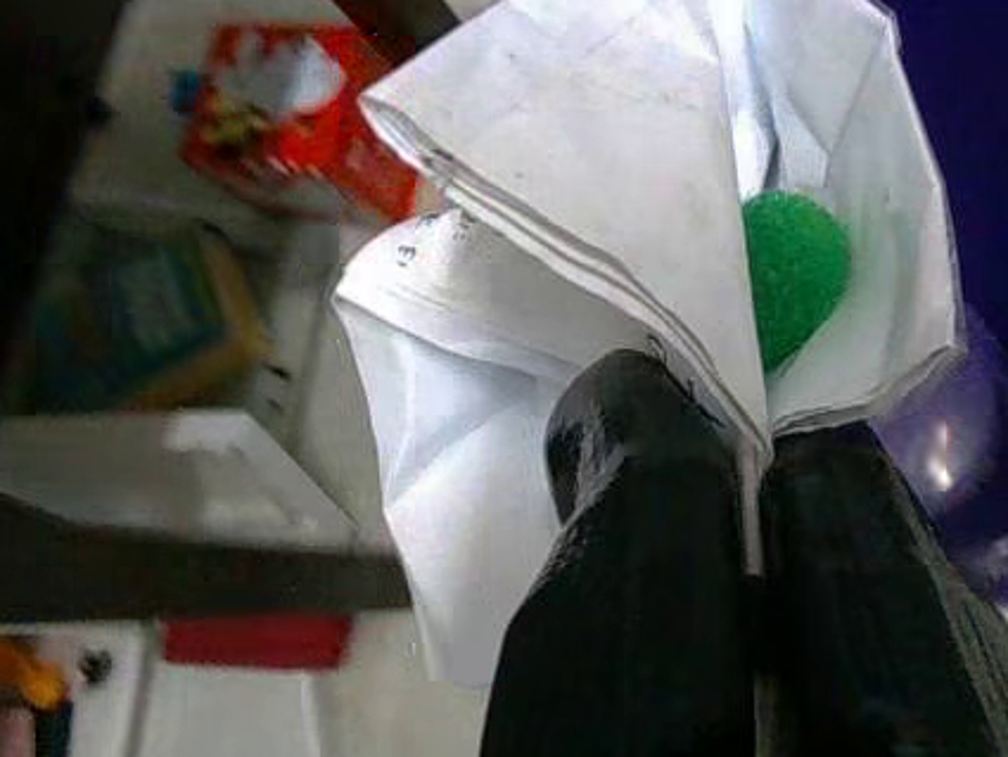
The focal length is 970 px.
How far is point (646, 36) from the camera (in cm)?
10.2
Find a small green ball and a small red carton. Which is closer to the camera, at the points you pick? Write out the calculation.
Small green ball: at (798, 245), depth ≈ 10.2 cm
Small red carton: at (281, 134), depth ≈ 66.4 cm
Depths: 10.2 < 66.4
Answer: small green ball
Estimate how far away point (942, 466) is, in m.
0.617
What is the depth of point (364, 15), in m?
0.578
